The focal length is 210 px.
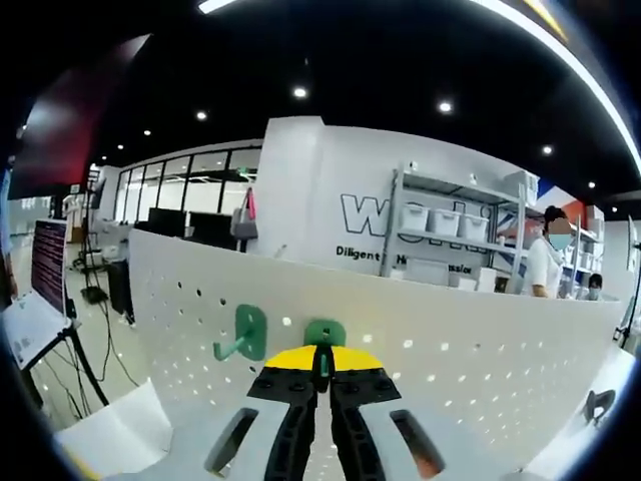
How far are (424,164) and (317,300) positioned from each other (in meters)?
2.739

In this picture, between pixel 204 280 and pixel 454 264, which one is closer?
pixel 204 280

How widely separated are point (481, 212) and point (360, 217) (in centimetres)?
165.4

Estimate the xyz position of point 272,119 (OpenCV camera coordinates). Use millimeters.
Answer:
(-678, -1707, 2392)

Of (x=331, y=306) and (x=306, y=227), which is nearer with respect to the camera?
(x=331, y=306)

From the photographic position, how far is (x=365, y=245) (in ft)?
8.195

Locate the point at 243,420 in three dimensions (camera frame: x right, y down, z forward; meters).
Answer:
(-0.026, 0.056, 0.048)

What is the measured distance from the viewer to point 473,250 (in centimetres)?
221.3

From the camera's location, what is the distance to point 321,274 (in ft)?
0.398

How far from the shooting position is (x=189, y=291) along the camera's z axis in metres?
0.146

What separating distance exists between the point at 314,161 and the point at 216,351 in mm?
2539

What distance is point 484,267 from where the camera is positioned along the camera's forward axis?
7.164 ft

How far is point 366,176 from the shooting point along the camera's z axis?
8.045 feet

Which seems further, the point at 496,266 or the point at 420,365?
the point at 496,266

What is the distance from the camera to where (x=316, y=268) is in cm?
12.2

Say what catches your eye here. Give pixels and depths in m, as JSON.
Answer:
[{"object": "pegboard", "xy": [451, 350], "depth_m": 0.107}]

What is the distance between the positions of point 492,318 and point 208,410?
0.932 feet

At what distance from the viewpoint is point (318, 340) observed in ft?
0.400
